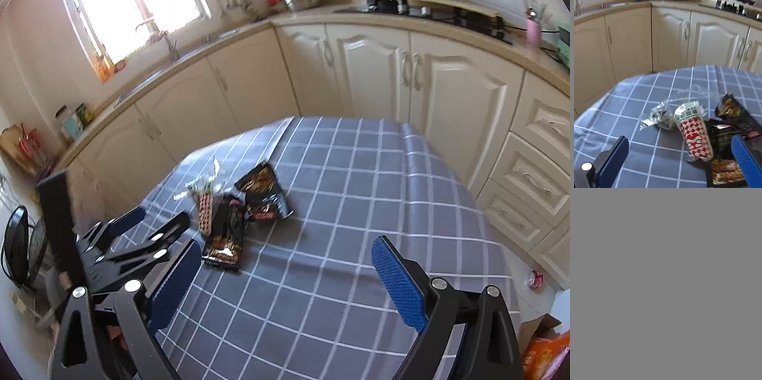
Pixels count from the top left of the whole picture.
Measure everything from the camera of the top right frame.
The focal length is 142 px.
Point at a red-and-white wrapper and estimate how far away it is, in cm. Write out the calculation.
Position in the image: (695, 133)
Endpoints: (682, 136), (706, 129)
Size in pixels = sqrt((706 - 682)^2 + (136 - 129)^2) = 25 px
Real size: about 2.9 cm
Distance from the camera = focal length * real size / size in pixels = 142 * 2.9 / 25 = 16.5 cm
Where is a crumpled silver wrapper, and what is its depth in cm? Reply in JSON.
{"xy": [659, 116], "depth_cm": 17.6}
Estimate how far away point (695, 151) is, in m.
0.150
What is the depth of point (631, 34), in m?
1.001
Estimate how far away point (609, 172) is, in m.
0.072
